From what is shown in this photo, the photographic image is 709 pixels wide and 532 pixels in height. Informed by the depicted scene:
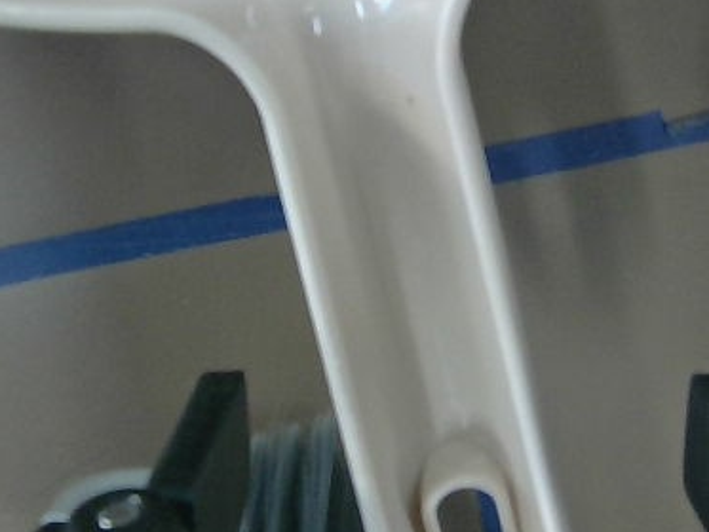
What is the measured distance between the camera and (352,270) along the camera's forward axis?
166 millimetres

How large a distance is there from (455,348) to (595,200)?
6.2 cm

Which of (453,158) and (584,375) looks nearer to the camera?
(453,158)

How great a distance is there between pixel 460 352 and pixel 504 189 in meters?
0.052

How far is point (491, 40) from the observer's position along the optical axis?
191 mm

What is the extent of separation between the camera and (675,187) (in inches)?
8.08

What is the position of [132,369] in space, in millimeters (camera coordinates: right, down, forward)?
(-54, 25, 220)

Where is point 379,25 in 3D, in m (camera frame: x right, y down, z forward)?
(0.005, -0.046, 0.165)

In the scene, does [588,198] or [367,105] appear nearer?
[367,105]

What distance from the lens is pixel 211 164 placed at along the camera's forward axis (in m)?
0.202

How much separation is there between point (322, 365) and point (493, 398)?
60 millimetres

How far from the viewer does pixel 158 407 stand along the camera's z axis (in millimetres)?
223

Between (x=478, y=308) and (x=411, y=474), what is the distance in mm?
33

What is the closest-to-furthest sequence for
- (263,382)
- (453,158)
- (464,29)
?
(453,158)
(464,29)
(263,382)

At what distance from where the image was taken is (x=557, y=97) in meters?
0.197

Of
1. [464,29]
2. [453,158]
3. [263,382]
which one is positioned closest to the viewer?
[453,158]

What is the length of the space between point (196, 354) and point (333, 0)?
95 millimetres

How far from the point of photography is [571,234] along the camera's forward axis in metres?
0.208

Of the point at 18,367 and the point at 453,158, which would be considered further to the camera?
the point at 18,367

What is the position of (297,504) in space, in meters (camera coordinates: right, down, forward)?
(-0.014, 0.058, 0.220)

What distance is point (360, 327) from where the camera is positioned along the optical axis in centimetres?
16.5

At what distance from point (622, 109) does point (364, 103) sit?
69 mm

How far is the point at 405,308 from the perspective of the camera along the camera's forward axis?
16.8 cm
